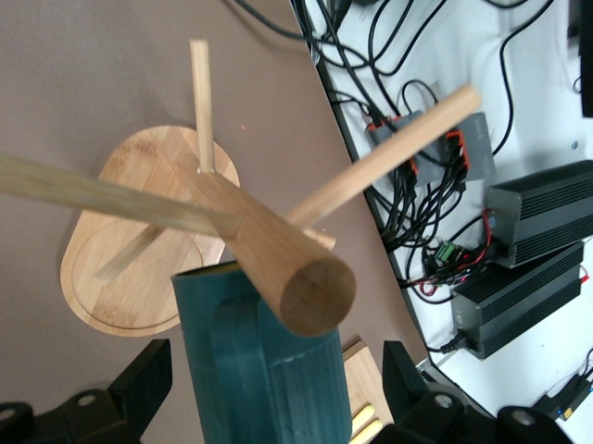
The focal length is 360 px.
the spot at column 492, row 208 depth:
0.545 metres
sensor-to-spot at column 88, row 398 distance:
0.104 metres
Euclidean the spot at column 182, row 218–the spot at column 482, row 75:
0.508 metres
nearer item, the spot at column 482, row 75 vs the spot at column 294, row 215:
the spot at column 294, row 215
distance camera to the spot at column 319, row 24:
0.369 metres
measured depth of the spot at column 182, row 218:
0.119 metres
